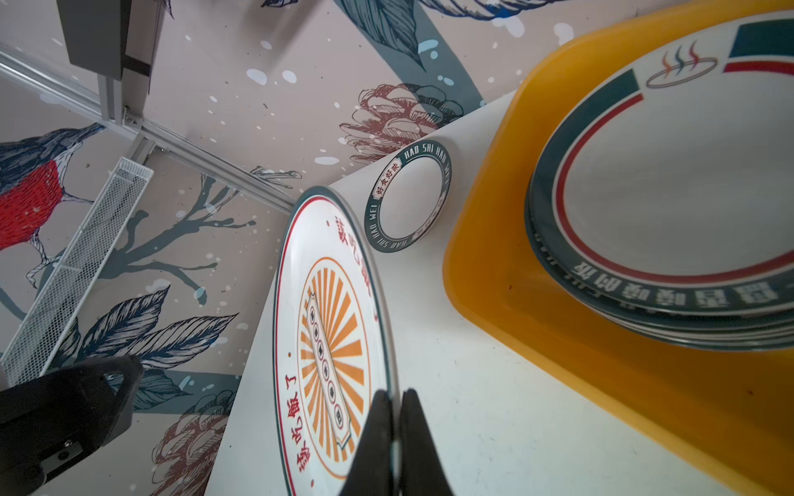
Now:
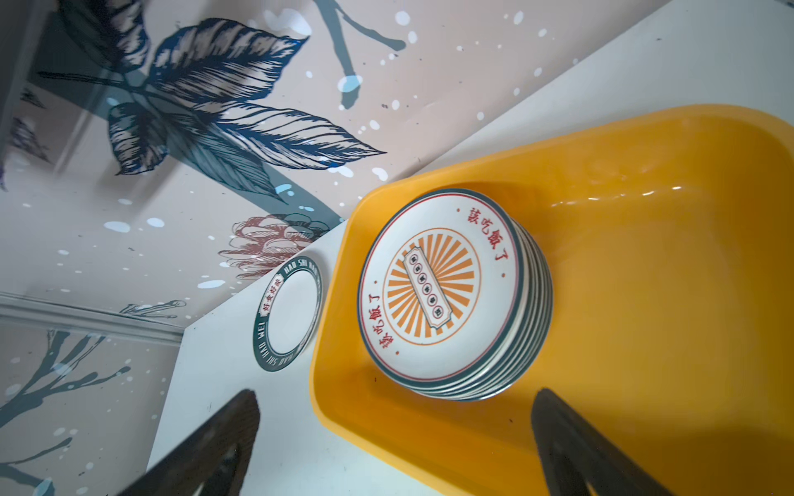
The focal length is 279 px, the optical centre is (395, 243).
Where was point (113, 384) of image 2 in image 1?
[244, 232]
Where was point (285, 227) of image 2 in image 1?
[414, 104]
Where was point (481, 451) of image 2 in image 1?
[688, 412]
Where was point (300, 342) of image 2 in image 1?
[416, 231]
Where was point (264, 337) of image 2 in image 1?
[376, 219]
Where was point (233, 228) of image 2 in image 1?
[360, 96]
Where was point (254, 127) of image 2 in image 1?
out of view
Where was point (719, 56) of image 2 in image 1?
out of view
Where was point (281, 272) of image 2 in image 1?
[400, 156]
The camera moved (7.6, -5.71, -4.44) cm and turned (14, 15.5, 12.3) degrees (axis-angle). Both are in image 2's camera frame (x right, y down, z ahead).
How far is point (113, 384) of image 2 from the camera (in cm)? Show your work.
Same point in image 1: (244, 232)
Lens distortion: small, but non-square pixels can throw off triangulation
Depth ≈ 64.6 cm
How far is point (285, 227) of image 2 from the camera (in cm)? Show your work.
Same point in image 1: (414, 104)
Lens distortion: small, but non-square pixels can throw off triangulation
Depth ≈ 51.8 cm
